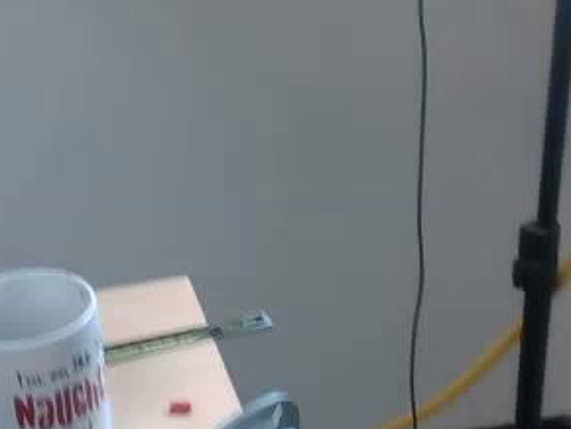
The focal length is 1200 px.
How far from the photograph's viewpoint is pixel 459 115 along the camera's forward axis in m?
1.504

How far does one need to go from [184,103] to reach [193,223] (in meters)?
0.156

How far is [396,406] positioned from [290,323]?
0.726 ft

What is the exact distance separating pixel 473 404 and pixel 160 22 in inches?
30.83

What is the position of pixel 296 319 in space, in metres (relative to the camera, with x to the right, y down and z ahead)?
(0.014, 0.138, 1.568)

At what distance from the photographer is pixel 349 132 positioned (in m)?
1.485

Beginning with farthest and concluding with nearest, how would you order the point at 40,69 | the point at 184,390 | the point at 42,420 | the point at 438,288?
the point at 438,288, the point at 40,69, the point at 184,390, the point at 42,420

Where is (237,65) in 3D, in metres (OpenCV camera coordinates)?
(-0.056, -0.173, 1.407)

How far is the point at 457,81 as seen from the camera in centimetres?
148.2

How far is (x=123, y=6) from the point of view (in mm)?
1338

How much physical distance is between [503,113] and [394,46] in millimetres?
169

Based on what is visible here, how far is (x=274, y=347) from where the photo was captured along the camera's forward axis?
1.576 m

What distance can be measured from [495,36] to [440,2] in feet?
0.282

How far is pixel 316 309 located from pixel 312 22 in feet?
1.255

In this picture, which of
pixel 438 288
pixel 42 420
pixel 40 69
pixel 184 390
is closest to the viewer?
pixel 42 420

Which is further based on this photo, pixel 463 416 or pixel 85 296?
pixel 463 416

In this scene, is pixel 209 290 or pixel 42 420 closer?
pixel 42 420

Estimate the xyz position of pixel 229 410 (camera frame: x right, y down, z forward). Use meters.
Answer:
(-0.034, 0.121, 0.735)

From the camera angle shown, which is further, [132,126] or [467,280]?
[467,280]

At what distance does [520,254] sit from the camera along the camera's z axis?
1.035m

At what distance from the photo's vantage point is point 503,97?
150.8 centimetres

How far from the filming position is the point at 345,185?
4.968 ft

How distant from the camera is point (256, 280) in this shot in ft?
5.019
